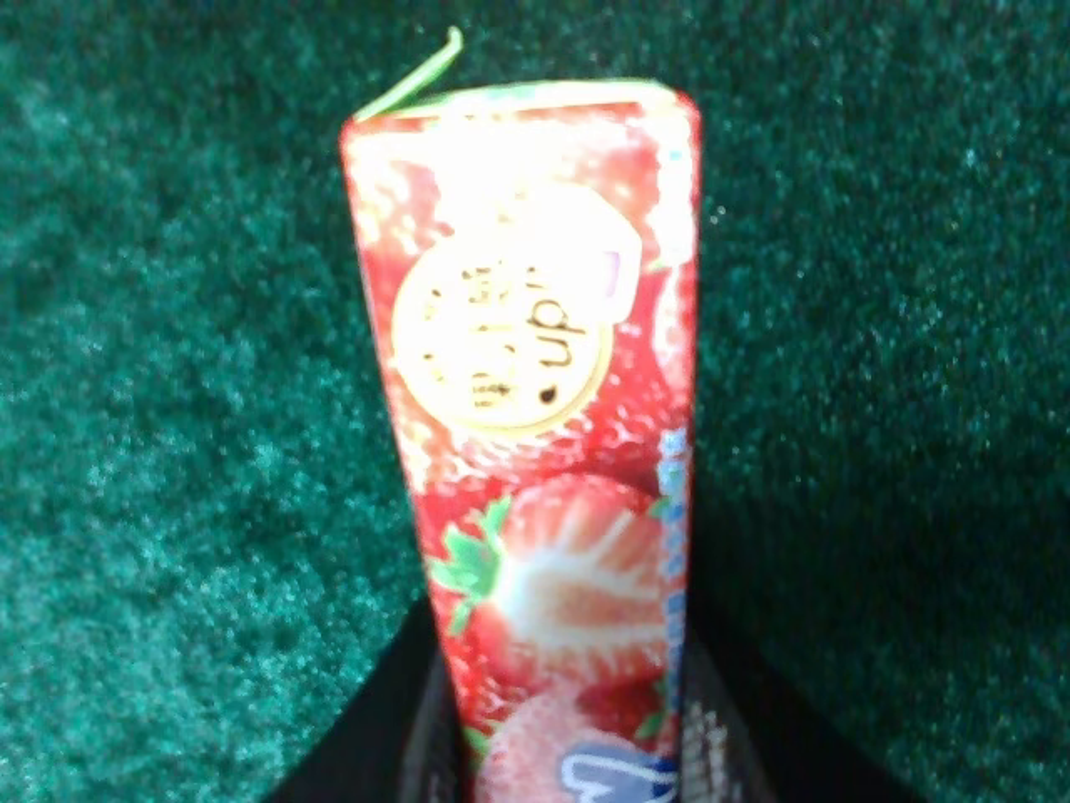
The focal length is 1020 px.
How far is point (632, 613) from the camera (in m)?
0.093
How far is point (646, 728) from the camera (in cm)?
10.0
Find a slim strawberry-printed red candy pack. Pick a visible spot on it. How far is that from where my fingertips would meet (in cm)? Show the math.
Where the fingertips would meet: pixel (559, 656), depth ≈ 12.0 cm
Slim strawberry-printed red candy pack: pixel (525, 213), depth ≈ 7.5 cm
Forward = object depth - fingertip depth = 7.5 - 12.0 = -4.5 cm
Right of the fingertips ≈ -0.3 cm
Down from the fingertips ≈ -4.4 cm
Total distance = √(forward² + right² + down²) = √((-4.5)² + (-0.3)² + (-4.4)²) = 6.3 cm
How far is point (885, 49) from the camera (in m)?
0.099
